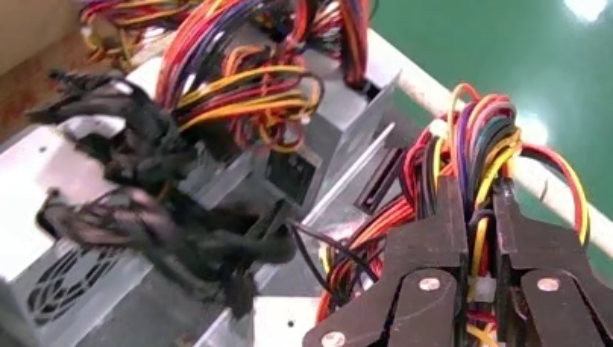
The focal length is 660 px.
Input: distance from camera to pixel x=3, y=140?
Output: 608 mm.
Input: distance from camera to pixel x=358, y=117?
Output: 494 mm.
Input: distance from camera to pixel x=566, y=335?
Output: 95 mm.
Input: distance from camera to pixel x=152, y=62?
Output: 460 mm.
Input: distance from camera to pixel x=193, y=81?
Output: 422 mm.
